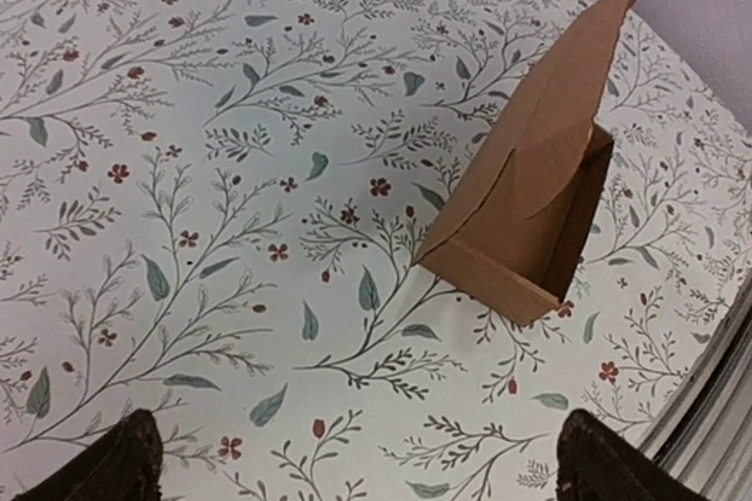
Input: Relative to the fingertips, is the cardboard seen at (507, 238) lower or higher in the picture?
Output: Higher.
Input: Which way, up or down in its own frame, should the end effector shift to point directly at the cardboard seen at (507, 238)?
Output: Down.
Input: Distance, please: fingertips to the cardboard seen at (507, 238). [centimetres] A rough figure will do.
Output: Roughly 29 cm.
